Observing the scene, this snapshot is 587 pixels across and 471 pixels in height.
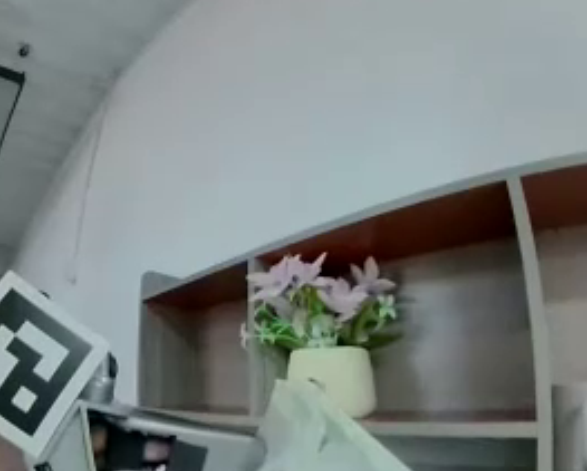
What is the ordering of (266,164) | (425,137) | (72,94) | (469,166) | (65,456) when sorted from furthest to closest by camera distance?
(72,94)
(266,164)
(425,137)
(469,166)
(65,456)

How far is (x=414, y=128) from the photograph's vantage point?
0.53 meters

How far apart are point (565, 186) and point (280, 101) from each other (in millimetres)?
612

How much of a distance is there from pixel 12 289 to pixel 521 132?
0.54m

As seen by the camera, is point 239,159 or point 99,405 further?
point 239,159

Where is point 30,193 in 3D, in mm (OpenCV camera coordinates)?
(-2404, -552, 2832)

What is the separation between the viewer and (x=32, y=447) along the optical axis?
10.5 cm

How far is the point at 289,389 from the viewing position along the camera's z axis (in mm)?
211

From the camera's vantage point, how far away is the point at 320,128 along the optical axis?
0.66 metres

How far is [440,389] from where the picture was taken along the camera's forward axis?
356 millimetres

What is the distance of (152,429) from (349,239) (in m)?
0.31

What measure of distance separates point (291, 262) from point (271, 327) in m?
0.08

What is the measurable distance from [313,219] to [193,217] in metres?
0.38

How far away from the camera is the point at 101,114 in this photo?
1.93m

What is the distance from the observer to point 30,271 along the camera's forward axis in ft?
7.74

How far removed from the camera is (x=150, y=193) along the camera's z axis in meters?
1.07

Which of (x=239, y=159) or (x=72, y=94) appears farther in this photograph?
(x=72, y=94)

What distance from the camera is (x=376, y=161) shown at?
548 mm

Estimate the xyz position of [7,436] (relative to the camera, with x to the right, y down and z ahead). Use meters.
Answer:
(-0.127, 0.075, 0.103)

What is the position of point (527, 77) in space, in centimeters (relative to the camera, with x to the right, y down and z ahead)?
(32.0, -24.6, 43.9)

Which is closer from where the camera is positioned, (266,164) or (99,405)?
(99,405)

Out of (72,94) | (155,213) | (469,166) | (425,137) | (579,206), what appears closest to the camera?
(579,206)

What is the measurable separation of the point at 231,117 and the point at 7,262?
4523 millimetres
